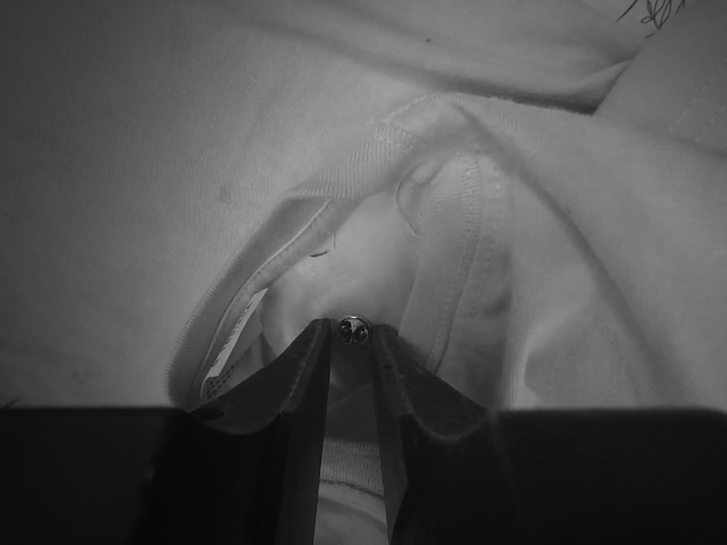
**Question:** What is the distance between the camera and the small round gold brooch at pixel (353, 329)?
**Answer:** 14.3 cm

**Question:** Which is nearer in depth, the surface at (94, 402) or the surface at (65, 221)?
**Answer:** The surface at (65, 221)

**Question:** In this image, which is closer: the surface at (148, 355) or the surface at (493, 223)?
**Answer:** The surface at (493, 223)

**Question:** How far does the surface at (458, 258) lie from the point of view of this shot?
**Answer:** 11.3 cm

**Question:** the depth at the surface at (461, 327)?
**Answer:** 11.6 cm

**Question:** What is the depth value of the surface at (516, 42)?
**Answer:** 10.9 cm

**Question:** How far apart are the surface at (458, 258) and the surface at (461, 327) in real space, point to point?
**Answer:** 1.8 cm

